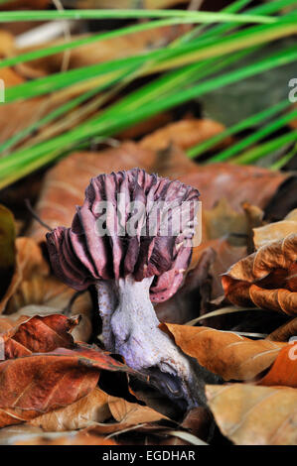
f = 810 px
The z-distance from the camera to the spot at x=142, y=367 is 8.7 inches.
The z-distance from the camera to the mushroom stem at x=145, y=338 is 8.7 inches.
The distance from the camera to the spot at x=257, y=393 comes out to 7.8 inches.
